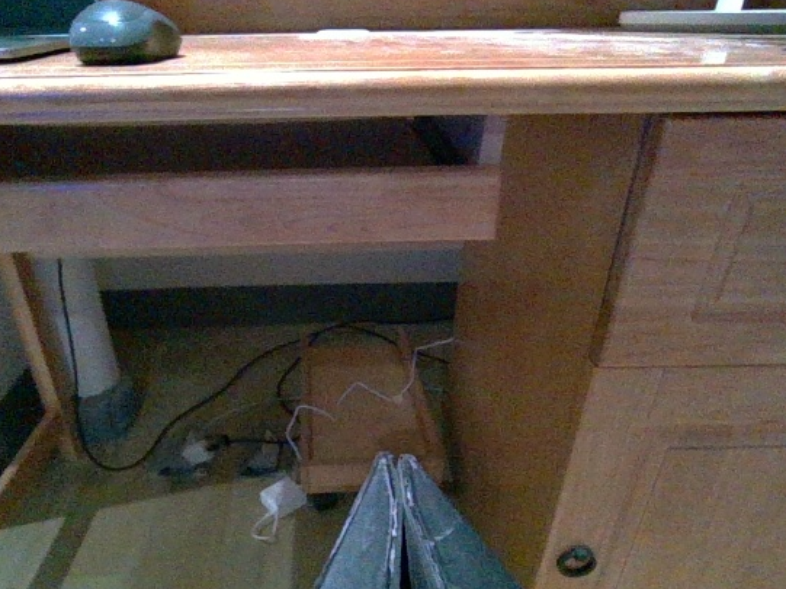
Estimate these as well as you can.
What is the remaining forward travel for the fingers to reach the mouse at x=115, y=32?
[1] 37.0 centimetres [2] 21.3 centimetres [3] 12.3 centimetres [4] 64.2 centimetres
[1]
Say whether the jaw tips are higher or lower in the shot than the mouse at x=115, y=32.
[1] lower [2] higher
[1]
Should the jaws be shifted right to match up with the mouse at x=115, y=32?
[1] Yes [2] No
[2]
